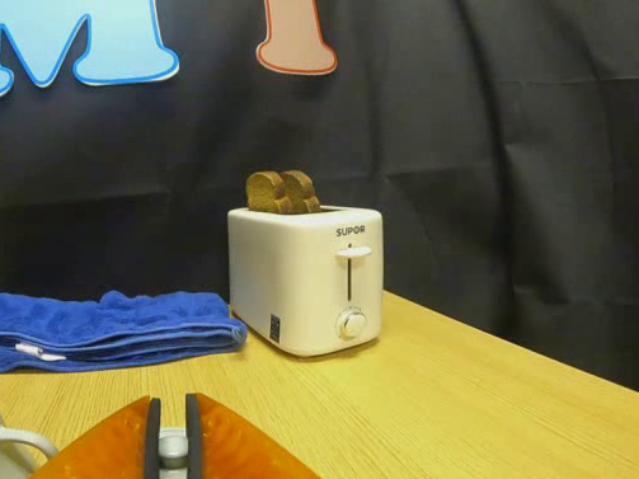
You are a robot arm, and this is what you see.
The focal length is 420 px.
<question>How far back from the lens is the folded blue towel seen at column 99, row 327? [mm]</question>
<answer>409 mm</answer>
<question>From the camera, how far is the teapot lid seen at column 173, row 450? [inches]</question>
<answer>3.8 in</answer>
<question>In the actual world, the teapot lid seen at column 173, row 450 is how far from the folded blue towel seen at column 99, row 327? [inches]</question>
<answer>14.9 in</answer>
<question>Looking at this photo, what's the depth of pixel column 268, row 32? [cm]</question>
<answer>61.1 cm</answer>
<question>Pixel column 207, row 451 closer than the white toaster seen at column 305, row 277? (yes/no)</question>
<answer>yes</answer>
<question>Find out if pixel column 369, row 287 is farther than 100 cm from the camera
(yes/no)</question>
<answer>no</answer>
